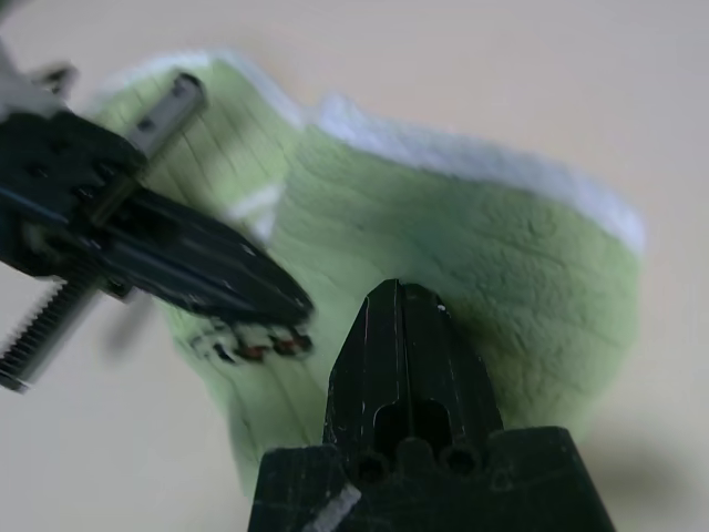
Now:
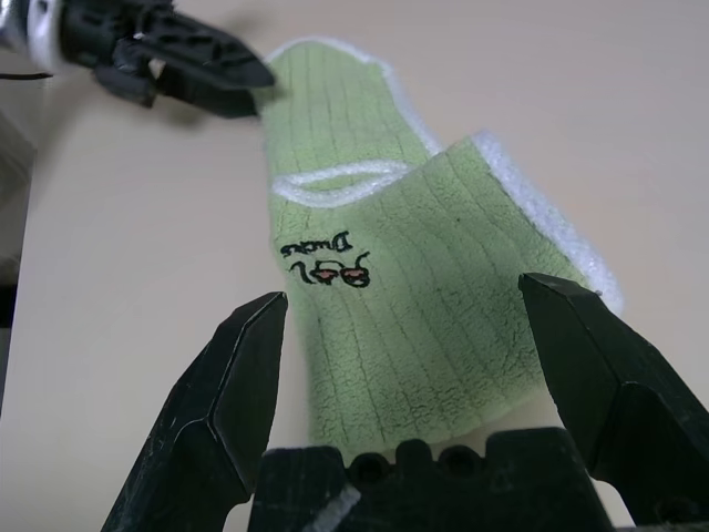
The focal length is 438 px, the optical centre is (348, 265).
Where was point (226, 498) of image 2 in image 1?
on the gripper
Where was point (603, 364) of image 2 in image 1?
on the gripper
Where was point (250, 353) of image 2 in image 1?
on the gripper
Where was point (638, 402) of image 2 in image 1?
on the gripper
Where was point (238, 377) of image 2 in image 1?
on the gripper
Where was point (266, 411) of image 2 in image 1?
on the gripper
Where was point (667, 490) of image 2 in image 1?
on the gripper
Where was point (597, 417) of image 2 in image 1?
on the gripper
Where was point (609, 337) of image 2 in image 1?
on the gripper
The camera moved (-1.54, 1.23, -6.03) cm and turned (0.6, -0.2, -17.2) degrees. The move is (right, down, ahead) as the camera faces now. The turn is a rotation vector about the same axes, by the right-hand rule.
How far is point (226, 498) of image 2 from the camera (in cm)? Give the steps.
Match in image 1: it moves with the camera, so can't triangulate
Depth by eye ≈ 8.3 cm
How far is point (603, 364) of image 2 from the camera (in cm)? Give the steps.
Match in image 1: it moves with the camera, so can't triangulate
Depth by eye ≈ 8.0 cm
